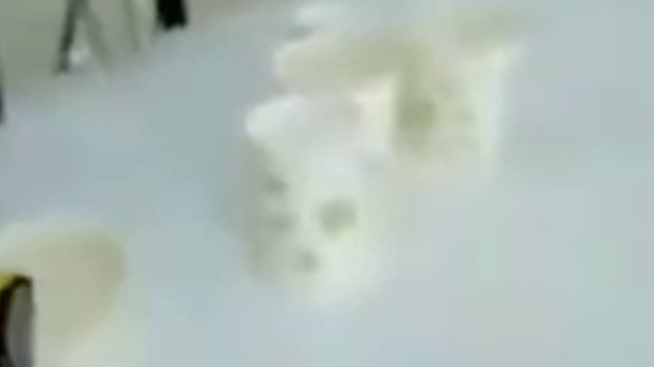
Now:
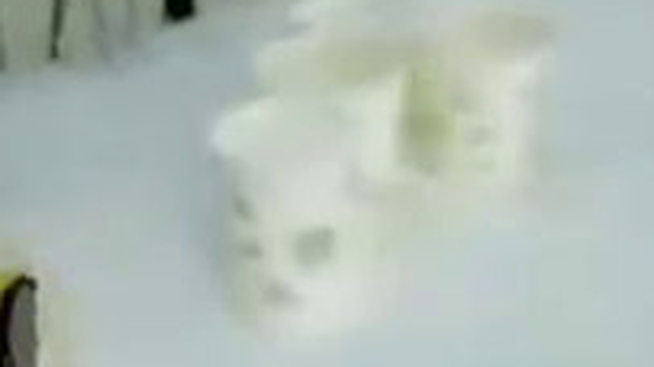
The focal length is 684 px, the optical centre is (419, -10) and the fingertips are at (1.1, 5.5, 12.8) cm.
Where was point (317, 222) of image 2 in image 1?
[340, 196]
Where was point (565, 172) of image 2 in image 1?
[547, 156]
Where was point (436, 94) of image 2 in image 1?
[426, 85]
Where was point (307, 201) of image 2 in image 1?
[330, 178]
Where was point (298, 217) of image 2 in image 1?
[323, 192]
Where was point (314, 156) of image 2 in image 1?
[332, 141]
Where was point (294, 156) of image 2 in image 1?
[316, 141]
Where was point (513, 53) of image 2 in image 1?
[494, 45]
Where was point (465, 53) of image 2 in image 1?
[449, 47]
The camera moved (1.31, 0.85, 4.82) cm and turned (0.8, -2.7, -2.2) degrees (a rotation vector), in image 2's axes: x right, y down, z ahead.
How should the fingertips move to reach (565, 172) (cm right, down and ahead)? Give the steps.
Same point in image 1: (547, 156)
Lens distortion: small
With the camera's turn undone = (547, 156) rotated by (-0.8, 2.7, 2.2) degrees = (574, 173)
Disparity in x = 574 - 565 = 9 px, too small to triangulate
Depth ~ 35.9 cm
Right of the camera ~ 7.9 cm
Down from the camera ~ 10.0 cm
From the fingertips = (right, down, depth) - fingertips = (7.9, 10.0, 35.9) - (1.1, 5.5, 12.8) = (6.8, 4.5, 23.1) cm
If I closed now, would that point be between the fingertips? no
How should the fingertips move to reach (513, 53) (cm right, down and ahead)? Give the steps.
Same point in image 1: (494, 45)
Lens distortion: small
With the camera's turn undone = (494, 45) rotated by (-0.8, 2.7, 2.2) degrees = (525, 58)
Disparity in x = 525 - 513 = 12 px
Pixels from centre = 525 - 419 = 106 px
Depth = (focal length * move right - pixels from centre * move ahead) / disparity = (684 * 1.31 - 106 * 4.82) / 12 = (896.04 - 510.92) / 12 = 385.12 / 12 = 32.1 cm
Right of the camera = (x - centre x) * depth / focal length = (513 - 419) * 32.1 / 684 = 4.4 cm
Down from the camera = (y - centre y) * depth / focal length = (53 - (-10)) * 32.1 / 684 = 3.0 cm
From the fingertips = (right, down, depth) - fingertips = (4.4, 3.0, 32.1) - (1.1, 5.5, 12.8) = (3.3, -2.5, 19.3) cm
If I closed now, would that point be between the fingertips? no
